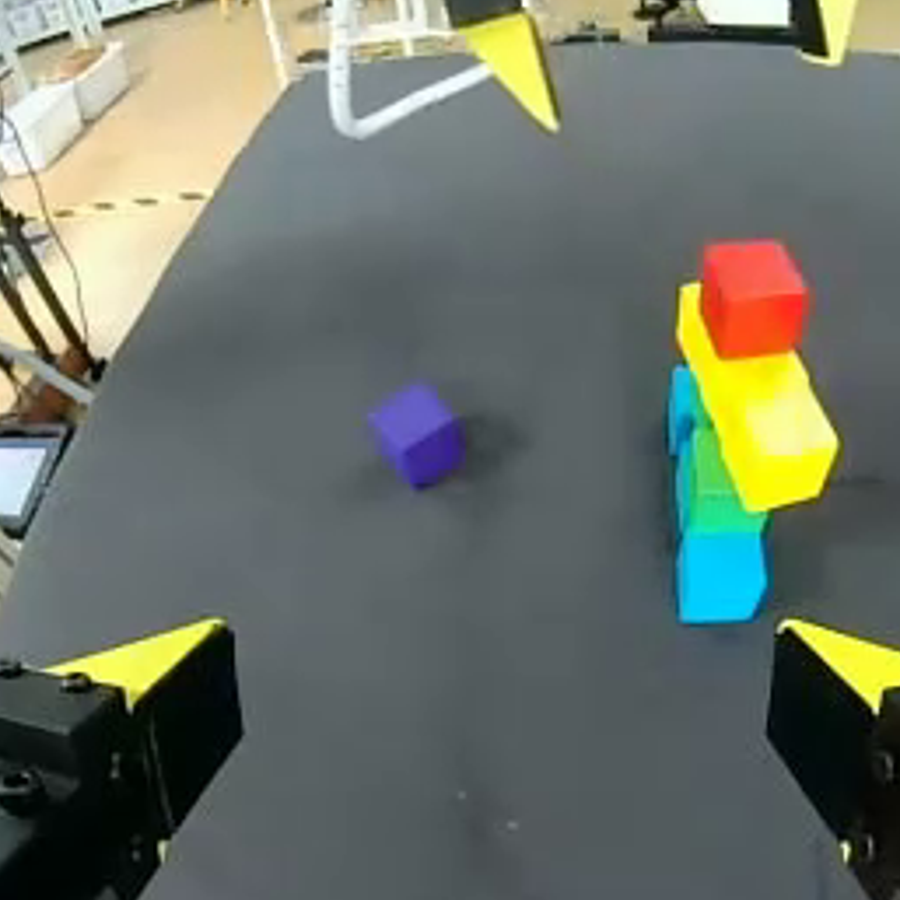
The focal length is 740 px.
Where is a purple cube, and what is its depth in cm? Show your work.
Location: (421, 432)
Endpoints: (389, 396), (448, 474)
Span in the image = sqrt((448 - 389)^2 + (474 - 396)^2) = 98 px
Physical span ≈ 4.6 cm
Depth = focal length * physical span / span in the image = 740 * 4.6 / 98 = 34.7 cm
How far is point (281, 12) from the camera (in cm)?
323.9
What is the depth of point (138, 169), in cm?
222.7
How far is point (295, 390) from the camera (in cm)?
39.4
